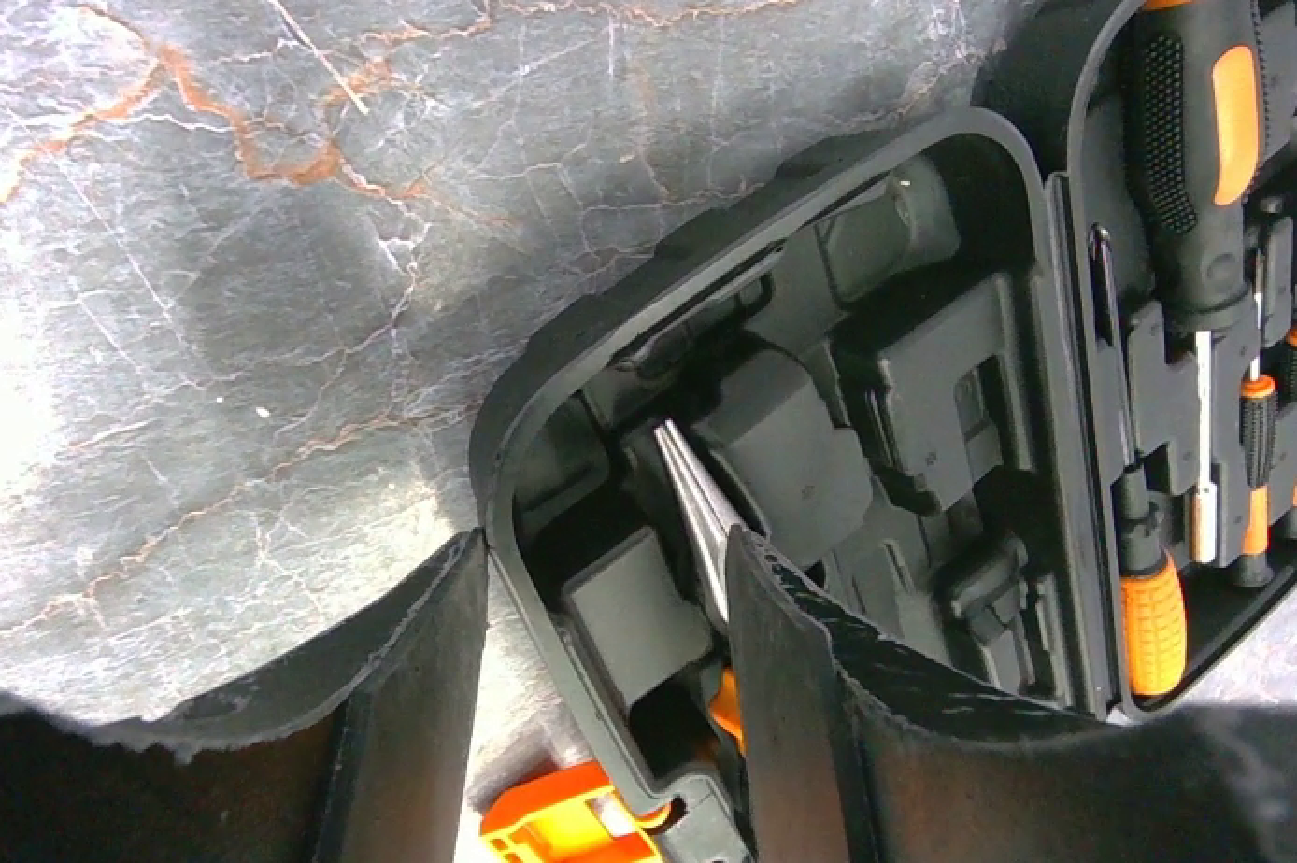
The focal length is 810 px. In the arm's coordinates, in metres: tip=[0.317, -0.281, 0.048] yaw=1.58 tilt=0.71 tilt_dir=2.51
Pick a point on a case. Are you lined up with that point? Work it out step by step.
Case: pixel (860, 327)
Spot straight below the gripper: (548, 499)
Offset right in the picture ≈ 0.077 m
Offset up in the picture ≈ 0.032 m
Picture right, in the arm's axes = (cos(yaw), sin(yaw)) = (cos(1.58), sin(1.58)) = (-0.009, 1.000)
Picture up, in the arm's axes = (-sin(yaw), cos(yaw)) = (-1.000, -0.009)
Move = offset right * picture right + offset up * picture up = 0.077 * (-0.009, 1.000) + 0.032 * (-1.000, -0.009) = (-0.033, 0.077) m
New position = tip + move = (0.317, -0.281) + (-0.033, 0.077) = (0.284, -0.204) m
Length of the move = sqrt((-0.033)^2 + 0.077^2) = 0.084 m
Lined up (within 0.02 m)? 0.084 >= 0.02, so no
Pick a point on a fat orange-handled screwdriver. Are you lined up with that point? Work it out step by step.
Fat orange-handled screwdriver: pixel (1197, 107)
Spot straight below the gripper: (548, 499)
Offset right in the picture ≈ 0.164 m
Offset up in the picture ≈ 0.081 m
Picture right, in the arm's axes = (cos(yaw), sin(yaw)) = (cos(1.58), sin(1.58)) = (-0.009, 1.000)
Picture up, in the arm's axes = (-sin(yaw), cos(yaw)) = (-1.000, -0.009)
Move = offset right * picture right + offset up * picture up = 0.164 * (-0.009, 1.000) + 0.081 * (-1.000, -0.009) = (-0.082, 0.163) m
New position = tip + move = (0.317, -0.281) + (-0.082, 0.163) = (0.235, -0.118) m
Length of the move = sqrt((-0.082)^2 + 0.163^2) = 0.182 m
Lined up (within 0.02 m)? 0.182 >= 0.02, so no
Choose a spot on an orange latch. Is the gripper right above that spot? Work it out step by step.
Orange latch: pixel (548, 832)
Spot straight below the gripper: (548, 499)
Offset right in the picture ≈ 0.001 m
Offset up in the picture ≈ -0.100 m
Picture right, in the arm's axes = (cos(yaw), sin(yaw)) = (cos(1.58), sin(1.58)) = (-0.009, 1.000)
Picture up, in the arm's axes = (-sin(yaw), cos(yaw)) = (-1.000, -0.009)
Move = offset right * picture right + offset up * picture up = 0.001 * (-0.009, 1.000) + (-0.100) * (-1.000, -0.009) = (0.100, 0.002) m
New position = tip + move = (0.317, -0.281) + (0.100, 0.002) = (0.417, -0.279) m
Length of the move = sqrt(0.100^2 + 0.002^2) = 0.100 m
Lined up (within 0.02 m)? 0.100 >= 0.02, so no
